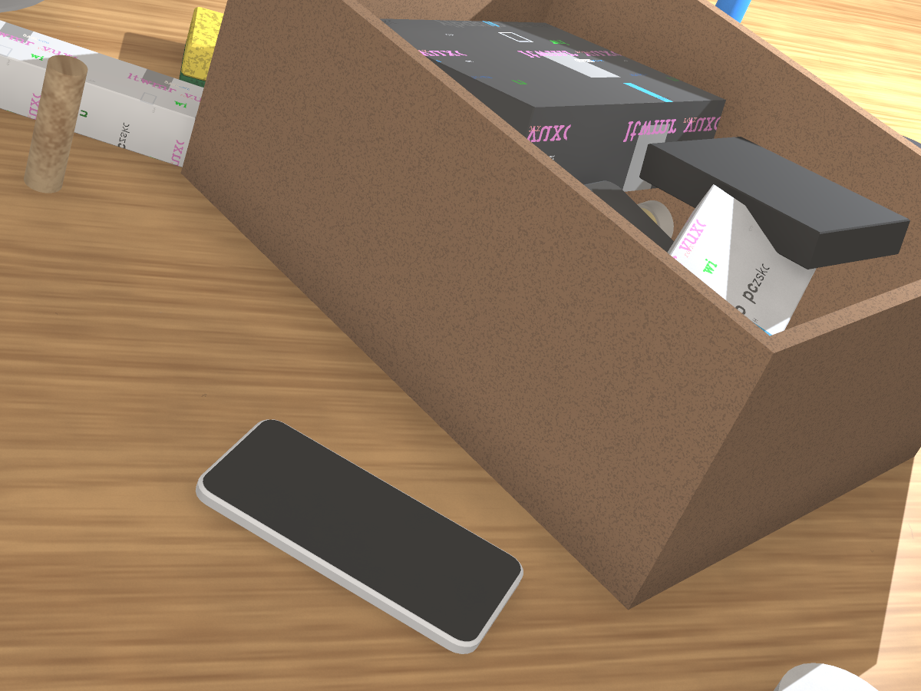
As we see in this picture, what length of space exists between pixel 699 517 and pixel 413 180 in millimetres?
233

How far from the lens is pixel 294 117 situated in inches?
34.85

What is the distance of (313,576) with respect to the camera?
28.80 inches

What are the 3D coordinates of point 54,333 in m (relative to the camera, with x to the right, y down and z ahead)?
(-0.211, -0.006, 0.809)

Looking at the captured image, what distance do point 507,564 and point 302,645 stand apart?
0.406 ft

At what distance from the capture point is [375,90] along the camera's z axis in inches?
32.86

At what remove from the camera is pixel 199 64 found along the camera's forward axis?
1.053 m

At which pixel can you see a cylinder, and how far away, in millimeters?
(55, 123), 879 millimeters

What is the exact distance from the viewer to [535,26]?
1.068m

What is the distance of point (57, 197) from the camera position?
906mm

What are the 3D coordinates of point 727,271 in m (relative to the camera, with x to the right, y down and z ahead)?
(0.145, -0.040, 0.840)

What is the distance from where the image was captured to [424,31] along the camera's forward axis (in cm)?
96.4

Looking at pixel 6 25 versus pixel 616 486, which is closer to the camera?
pixel 616 486

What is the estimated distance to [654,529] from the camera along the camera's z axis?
0.764 metres

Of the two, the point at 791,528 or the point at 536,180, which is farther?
the point at 791,528

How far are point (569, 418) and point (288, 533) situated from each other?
0.508 ft

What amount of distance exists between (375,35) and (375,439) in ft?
0.705

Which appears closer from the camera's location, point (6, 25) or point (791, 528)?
point (791, 528)
